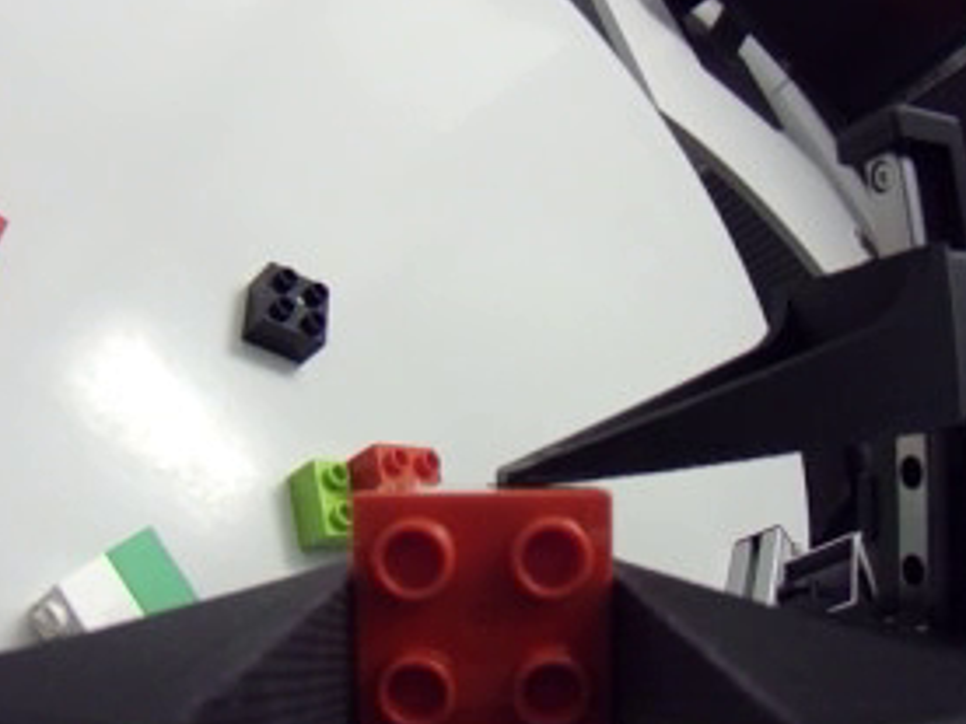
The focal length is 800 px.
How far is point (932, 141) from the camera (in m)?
0.135
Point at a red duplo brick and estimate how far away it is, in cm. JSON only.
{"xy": [484, 610], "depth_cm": 9.5}
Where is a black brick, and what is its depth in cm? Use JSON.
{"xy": [285, 313], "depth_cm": 32.5}
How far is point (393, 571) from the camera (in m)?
0.095
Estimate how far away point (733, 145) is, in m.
1.128
